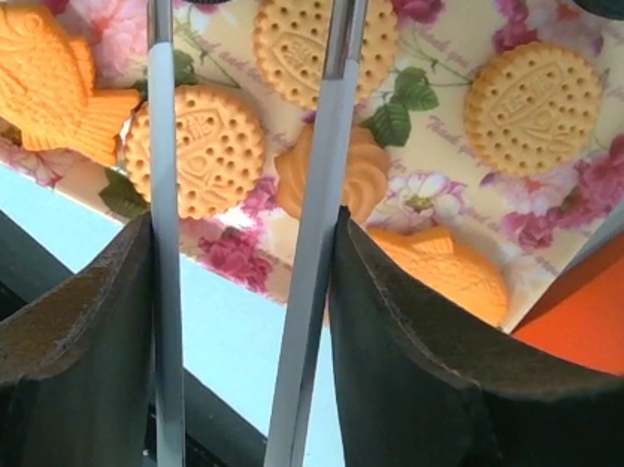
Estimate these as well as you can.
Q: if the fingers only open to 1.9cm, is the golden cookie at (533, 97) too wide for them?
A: yes
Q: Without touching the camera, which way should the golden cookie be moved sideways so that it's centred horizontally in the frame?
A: left
